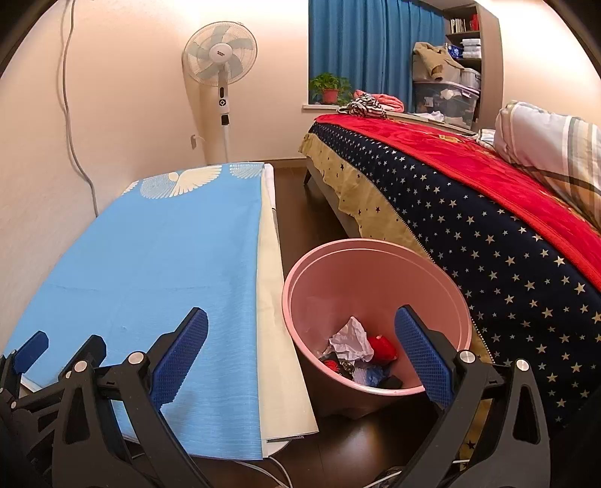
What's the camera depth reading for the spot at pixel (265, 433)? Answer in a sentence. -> The camera is 5.1 in from the spot at pixel (265, 433).
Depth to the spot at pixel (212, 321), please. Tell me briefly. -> About 8.6 in.
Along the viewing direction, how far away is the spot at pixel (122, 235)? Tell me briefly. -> Looks like 14.3 in.
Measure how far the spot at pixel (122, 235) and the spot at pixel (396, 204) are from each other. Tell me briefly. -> Roughly 21.7 in in a straight line.
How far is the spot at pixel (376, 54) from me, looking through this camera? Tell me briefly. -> 65.6 in, roughly.
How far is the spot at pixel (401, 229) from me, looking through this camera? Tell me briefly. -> Roughly 16.0 in from the viewpoint.
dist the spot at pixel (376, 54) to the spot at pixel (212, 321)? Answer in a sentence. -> They're about 105.1 in apart.
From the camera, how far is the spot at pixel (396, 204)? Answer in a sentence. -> That's 16.5 in.
